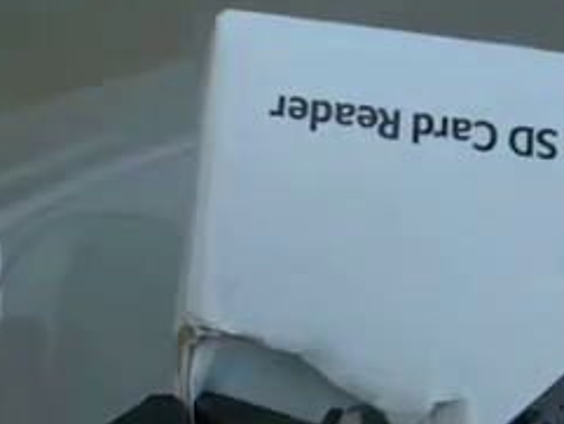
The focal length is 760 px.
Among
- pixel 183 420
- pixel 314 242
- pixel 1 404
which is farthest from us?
pixel 1 404

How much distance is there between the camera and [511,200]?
11.4 centimetres

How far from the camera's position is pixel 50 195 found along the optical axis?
0.609 ft

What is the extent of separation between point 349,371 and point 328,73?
0.133ft

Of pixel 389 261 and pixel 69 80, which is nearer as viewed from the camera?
pixel 389 261

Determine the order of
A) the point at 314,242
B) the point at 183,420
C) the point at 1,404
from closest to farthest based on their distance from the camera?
the point at 183,420 < the point at 314,242 < the point at 1,404

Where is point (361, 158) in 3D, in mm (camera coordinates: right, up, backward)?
(10, 7, -110)

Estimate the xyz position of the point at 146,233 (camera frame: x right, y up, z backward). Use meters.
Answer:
(-0.035, -0.005, -0.192)

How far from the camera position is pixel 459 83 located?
114 mm

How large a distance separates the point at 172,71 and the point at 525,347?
0.124 metres

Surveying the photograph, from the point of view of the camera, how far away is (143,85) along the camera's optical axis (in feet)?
0.655

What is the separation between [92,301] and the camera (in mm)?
183

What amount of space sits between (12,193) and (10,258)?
17mm

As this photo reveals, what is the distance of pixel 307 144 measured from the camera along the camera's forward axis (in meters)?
0.108

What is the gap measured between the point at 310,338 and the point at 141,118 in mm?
110

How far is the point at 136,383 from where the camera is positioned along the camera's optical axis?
7.23 inches

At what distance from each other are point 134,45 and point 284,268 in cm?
10.5

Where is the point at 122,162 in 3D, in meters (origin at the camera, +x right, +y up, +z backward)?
(-0.041, 0.013, -0.194)

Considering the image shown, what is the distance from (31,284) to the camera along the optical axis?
179 mm

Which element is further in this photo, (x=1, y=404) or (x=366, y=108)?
(x=1, y=404)

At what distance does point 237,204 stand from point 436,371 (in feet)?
0.114

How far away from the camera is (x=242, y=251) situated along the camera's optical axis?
10.4 centimetres

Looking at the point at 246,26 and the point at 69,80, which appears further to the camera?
the point at 69,80
